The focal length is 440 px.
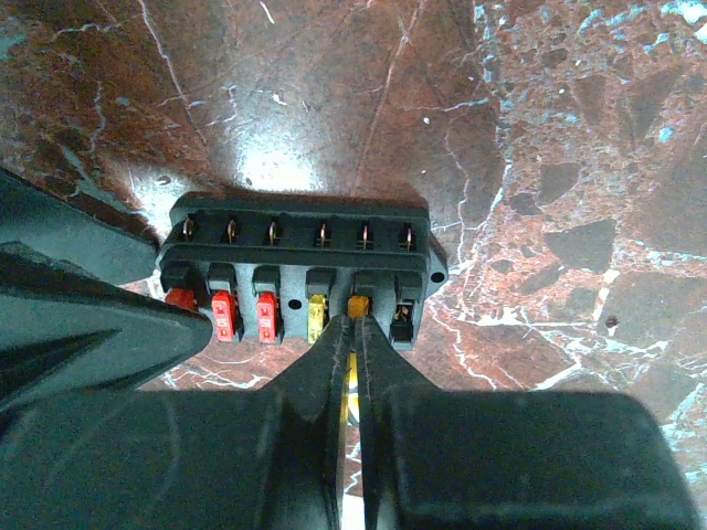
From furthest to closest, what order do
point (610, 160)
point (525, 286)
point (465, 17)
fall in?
1. point (525, 286)
2. point (610, 160)
3. point (465, 17)

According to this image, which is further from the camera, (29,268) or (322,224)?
(322,224)

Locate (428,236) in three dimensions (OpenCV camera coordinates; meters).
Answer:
(0.025, -0.011, 0.153)

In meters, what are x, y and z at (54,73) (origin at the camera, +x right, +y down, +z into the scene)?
(-0.093, -0.060, 0.132)

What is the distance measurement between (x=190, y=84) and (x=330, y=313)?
0.086 meters

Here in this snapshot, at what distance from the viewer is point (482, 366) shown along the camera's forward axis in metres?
0.208

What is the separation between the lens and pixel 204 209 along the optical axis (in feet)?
0.502

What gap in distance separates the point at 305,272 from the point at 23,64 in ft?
0.350

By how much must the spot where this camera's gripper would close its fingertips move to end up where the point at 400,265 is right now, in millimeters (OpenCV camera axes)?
(20, -19, -5)

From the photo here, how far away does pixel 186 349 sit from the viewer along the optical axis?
5.46 inches

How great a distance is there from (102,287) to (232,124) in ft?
0.213

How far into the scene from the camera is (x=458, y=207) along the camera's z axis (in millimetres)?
158

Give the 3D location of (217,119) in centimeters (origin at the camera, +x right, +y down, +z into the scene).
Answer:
(-4.5, -4.8, 14.0)

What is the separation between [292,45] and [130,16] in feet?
0.152

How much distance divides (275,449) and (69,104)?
0.494 ft

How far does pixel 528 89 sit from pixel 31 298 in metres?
0.143

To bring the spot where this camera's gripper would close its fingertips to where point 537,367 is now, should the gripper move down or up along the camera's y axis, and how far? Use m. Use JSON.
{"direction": "down", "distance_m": 0.030}

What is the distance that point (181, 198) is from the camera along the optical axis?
6.18 inches

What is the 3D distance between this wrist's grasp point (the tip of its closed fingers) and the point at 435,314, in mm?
57

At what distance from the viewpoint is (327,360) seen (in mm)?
98

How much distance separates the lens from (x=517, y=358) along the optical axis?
20.5 cm

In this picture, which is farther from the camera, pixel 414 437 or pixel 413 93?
pixel 413 93

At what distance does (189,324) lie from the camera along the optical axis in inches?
5.28

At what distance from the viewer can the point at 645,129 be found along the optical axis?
0.139 meters

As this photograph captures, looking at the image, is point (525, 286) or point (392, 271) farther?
point (525, 286)

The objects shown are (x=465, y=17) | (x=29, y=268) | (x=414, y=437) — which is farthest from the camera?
(x=465, y=17)

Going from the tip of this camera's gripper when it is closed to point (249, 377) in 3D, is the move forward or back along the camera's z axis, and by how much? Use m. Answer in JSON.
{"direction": "forward", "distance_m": 0.068}
